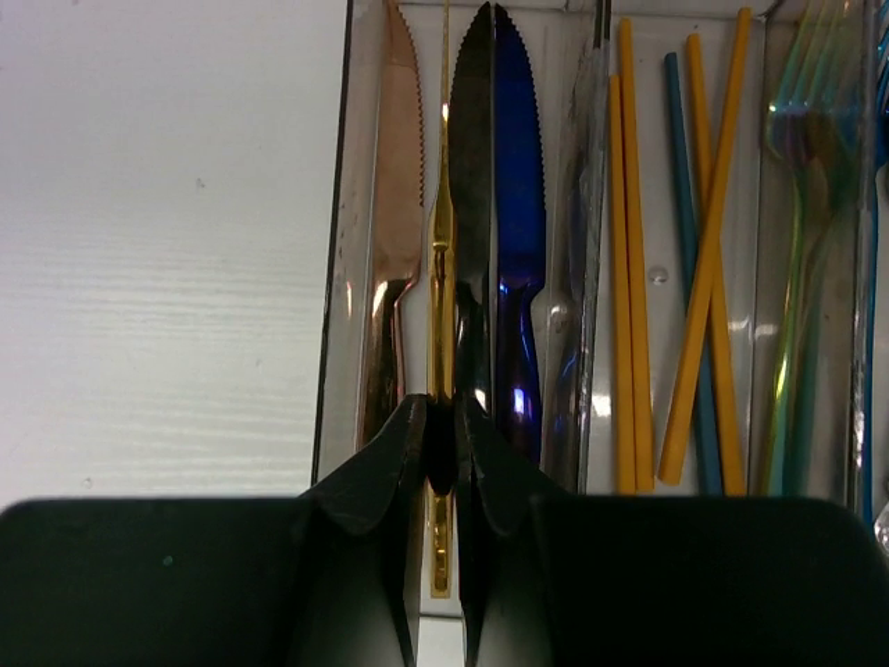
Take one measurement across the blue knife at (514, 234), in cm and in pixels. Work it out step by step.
Real size: about 1.9 cm
Edge pixels: (497, 234), (545, 234)
Size in pixels = 545 - 497 = 48 px
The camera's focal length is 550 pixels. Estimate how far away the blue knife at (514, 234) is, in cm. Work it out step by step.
Depth = focal length * real size / size in pixels = 550 * 1.9 / 48 = 21.8 cm
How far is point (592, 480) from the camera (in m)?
0.215
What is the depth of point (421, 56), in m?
0.227
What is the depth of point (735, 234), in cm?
21.8
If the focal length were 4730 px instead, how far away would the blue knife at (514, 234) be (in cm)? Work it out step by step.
Depth = focal length * real size / size in pixels = 4730 * 1.9 / 48 = 187.2 cm
